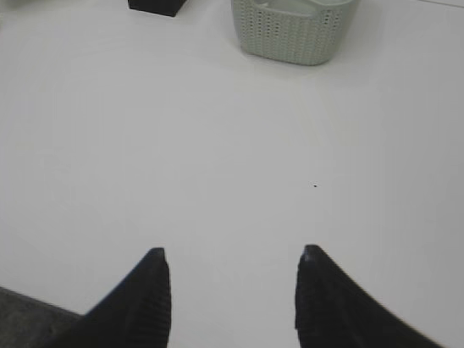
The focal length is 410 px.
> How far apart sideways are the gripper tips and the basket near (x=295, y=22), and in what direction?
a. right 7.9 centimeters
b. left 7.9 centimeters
a
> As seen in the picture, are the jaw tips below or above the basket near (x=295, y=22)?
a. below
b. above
a
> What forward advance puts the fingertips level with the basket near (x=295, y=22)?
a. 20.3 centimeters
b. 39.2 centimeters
b
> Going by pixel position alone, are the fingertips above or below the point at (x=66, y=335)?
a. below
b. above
b
